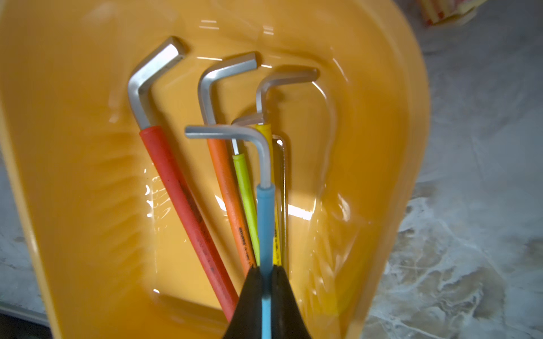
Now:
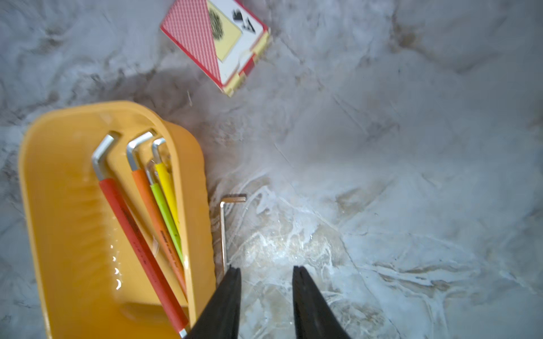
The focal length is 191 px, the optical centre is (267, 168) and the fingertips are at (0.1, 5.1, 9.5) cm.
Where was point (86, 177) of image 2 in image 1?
[116, 116]
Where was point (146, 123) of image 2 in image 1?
[244, 40]
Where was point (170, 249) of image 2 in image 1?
[248, 254]
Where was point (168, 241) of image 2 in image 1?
[247, 243]
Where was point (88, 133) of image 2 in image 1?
[127, 25]
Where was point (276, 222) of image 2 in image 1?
[416, 250]
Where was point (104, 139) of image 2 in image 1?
[158, 51]
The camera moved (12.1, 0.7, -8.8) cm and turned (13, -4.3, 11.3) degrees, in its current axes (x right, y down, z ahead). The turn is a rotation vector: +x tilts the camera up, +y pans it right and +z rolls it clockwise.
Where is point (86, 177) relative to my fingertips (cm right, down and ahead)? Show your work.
Match in image 1: (116, 116)
Lens distortion: small
Without the rotation = (116, 116) rotated by (-13, 4.3, -11.3) degrees = (138, 189)
Disparity in x = 138 - 86 = 52 px
Pixels from centre = 138 - 267 = -129 px
Depth = (focal length * move right - pixels from centre * move ahead) / disparity = (191 * 12.1 - (-129) * (-8.8)) / 52 = (2311.1 - 1135.2) / 52 = 1175.9 / 52 = 22.6 cm
Right of the camera = (x - centre x) * depth / focal length = (86 - 267) * 22.6 / 191 = -21.4 cm
Down from the camera = (y - centre y) * depth / focal length = (177 - 168) * 22.6 / 191 = 1.1 cm
Offset = (right, down, depth) - fingertips = (-21.4, 1.1, 22.6) - (0.1, 5.1, 9.5) = (-21.5, -4.0, 13.1) cm
Between the fingers? no
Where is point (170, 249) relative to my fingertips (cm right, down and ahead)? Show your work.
Match in image 1: (248, 254)
Lens distortion: small
Without the rotation = (248, 254) rotated by (-13, 4.3, -11.3) degrees = (285, 314)
Disparity in x = 285 - 170 = 115 px
Pixels from centre = 285 - 267 = 18 px
Depth = (focal length * move right - pixels from centre * move ahead) / disparity = (191 * 12.1 - 18 * (-8.8)) / 115 = (2311.1 - (-158.4)) / 115 = 2469.5 / 115 = 21.5 cm
Right of the camera: about -11.0 cm
Down from the camera: about 8.5 cm
Offset = (right, down, depth) - fingertips = (-11.0, 8.5, 21.5) - (0.1, 5.1, 9.5) = (-11.1, 3.4, 12.0) cm
Between the fingers? no
